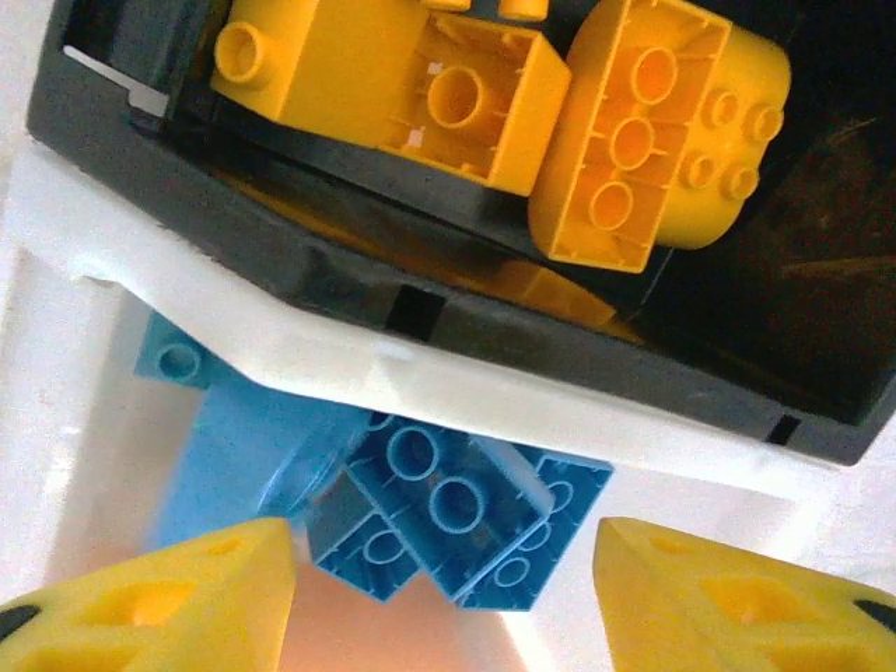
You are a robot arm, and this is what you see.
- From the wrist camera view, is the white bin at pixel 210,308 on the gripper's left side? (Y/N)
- Y.
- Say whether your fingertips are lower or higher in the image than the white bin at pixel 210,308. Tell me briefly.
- The fingertips are lower in the image.
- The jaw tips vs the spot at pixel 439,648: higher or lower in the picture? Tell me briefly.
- The jaw tips are higher in the picture.
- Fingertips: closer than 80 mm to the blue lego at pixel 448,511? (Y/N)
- Y.
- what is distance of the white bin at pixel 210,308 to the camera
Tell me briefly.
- It's about 73 mm away.
